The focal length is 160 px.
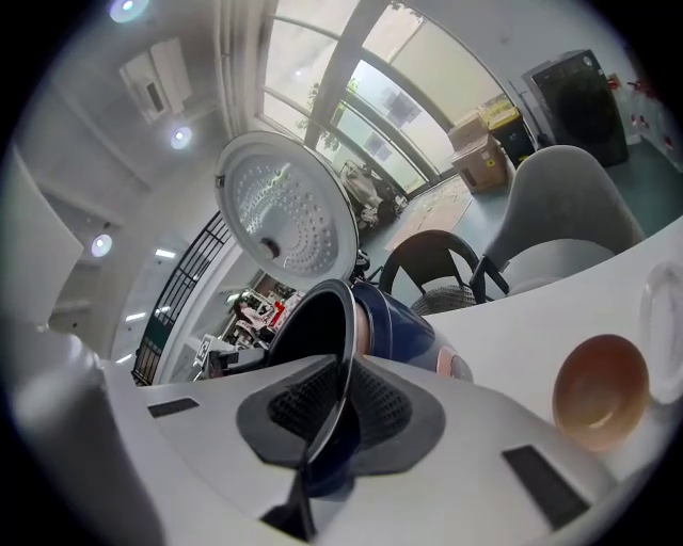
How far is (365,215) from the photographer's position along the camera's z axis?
431.7cm

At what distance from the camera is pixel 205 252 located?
4311 millimetres

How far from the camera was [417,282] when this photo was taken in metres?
0.925

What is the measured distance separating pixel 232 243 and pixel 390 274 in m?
5.148

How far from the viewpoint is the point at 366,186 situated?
3.490 meters

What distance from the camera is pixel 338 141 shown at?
328.3 cm

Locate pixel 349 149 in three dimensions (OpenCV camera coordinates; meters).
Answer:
(0.128, -3.107, 3.366)

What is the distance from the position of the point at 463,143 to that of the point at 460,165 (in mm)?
439

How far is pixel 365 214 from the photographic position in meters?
4.320

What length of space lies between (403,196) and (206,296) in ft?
20.861

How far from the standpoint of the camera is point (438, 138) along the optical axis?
7.017 feet

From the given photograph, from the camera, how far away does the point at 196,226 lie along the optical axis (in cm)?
413.5

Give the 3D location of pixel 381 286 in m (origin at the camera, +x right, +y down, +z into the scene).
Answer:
(0.228, 0.058, 0.977)

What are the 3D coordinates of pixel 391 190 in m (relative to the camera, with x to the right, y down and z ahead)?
(1.058, -1.958, 3.335)

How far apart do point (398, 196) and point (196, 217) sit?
6255 mm

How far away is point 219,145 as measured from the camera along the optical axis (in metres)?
4.020
